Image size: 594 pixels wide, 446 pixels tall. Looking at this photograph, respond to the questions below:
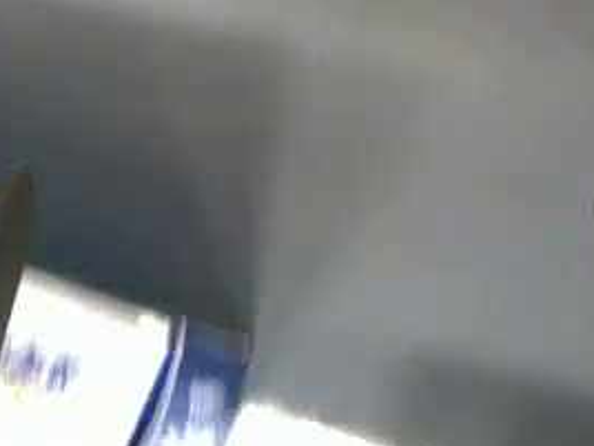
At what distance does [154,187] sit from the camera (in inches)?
8.24

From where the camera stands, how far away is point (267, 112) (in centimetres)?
20.7

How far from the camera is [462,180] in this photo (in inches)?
7.48

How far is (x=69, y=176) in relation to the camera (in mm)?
218

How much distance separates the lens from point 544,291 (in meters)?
0.180

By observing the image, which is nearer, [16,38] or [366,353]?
[366,353]

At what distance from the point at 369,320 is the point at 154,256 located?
6.3 centimetres

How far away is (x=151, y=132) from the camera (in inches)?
8.43

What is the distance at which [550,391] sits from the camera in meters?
0.175

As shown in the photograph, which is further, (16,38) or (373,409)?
(16,38)

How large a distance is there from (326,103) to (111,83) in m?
0.068

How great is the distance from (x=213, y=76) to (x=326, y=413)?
0.328 ft

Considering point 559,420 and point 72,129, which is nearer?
point 559,420

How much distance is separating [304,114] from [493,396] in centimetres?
8.8

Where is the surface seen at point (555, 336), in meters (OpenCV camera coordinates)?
(0.060, 0.027, 0.177)

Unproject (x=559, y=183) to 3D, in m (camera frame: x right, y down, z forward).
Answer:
(0.064, -0.010, 0.185)

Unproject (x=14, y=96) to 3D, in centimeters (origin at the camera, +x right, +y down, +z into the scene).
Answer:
(-9.2, -4.0, 23.1)

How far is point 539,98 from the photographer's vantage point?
0.623 feet

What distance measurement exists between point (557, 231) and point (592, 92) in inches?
1.45

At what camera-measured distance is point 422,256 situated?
0.189 m

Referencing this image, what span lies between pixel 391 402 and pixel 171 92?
0.108m
